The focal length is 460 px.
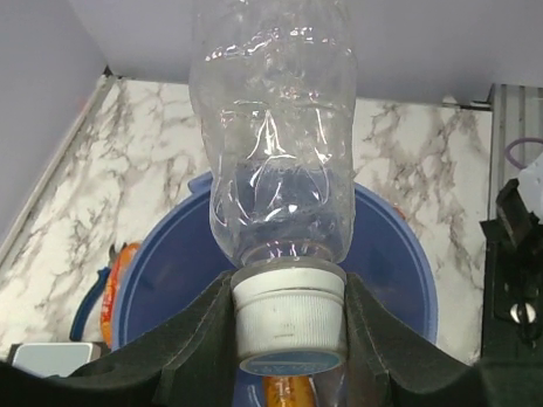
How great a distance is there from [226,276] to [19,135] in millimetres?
779

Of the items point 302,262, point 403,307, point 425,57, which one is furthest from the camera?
point 425,57

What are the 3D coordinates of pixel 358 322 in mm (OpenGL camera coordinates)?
(19, -26, -99)

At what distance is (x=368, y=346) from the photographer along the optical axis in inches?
3.33

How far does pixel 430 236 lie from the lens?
0.640 metres

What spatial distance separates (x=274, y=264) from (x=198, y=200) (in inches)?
11.53

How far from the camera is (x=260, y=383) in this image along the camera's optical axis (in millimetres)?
546

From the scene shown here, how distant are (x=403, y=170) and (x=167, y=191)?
1.249 ft

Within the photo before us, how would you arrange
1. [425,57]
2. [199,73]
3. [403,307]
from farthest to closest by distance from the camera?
[425,57], [403,307], [199,73]

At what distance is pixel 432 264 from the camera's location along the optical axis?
61.8 centimetres

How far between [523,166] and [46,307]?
743 mm

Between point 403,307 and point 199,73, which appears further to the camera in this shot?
point 403,307

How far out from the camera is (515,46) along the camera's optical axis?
0.681 metres

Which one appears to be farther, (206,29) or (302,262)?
(206,29)

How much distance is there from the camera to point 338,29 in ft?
0.531

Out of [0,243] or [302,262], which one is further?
[0,243]

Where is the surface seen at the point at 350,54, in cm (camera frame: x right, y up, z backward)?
(2.8, 5.3, -16.4)

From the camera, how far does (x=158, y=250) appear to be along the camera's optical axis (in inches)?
15.72

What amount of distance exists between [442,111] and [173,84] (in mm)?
500

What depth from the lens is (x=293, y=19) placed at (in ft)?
0.509

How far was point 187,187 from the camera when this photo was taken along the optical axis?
2.509 feet

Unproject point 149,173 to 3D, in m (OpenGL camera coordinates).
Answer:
(-0.204, 0.049, -0.796)

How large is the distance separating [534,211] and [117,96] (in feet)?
2.484
